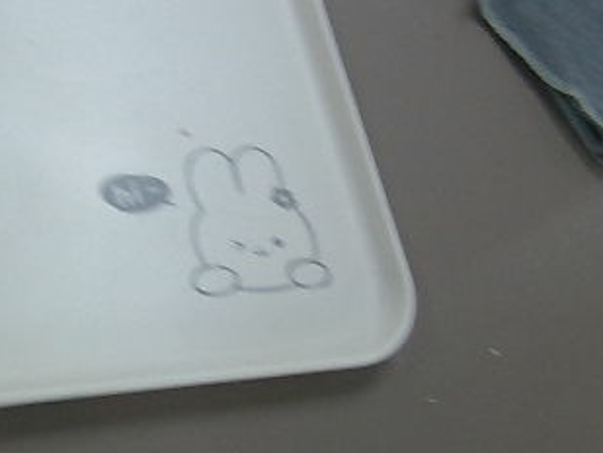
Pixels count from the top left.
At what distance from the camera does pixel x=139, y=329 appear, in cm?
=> 32.2 cm
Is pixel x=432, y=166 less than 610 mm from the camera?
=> yes
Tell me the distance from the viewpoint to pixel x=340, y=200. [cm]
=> 38.9 cm
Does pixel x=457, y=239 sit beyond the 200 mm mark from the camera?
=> yes
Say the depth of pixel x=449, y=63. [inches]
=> 18.0 in
